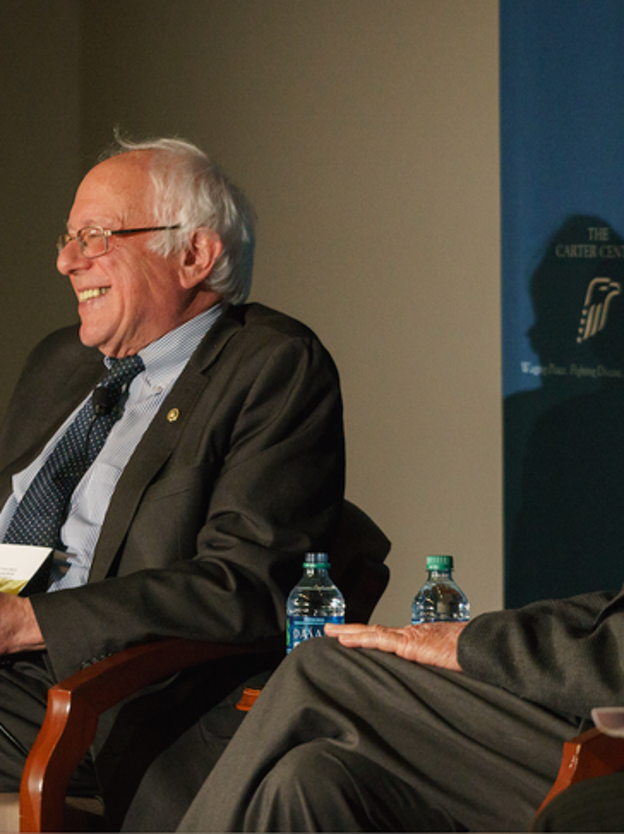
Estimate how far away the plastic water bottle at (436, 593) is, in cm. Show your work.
Edges: (440, 554), (440, 622)
Physical size: about 18.2 cm
Size in the image = 622 - 554 = 68 px
Focal length: about 2500 px
Depth = focal length * physical size / size in the image = 2500 * 18.2 / 68 = 669.1 cm
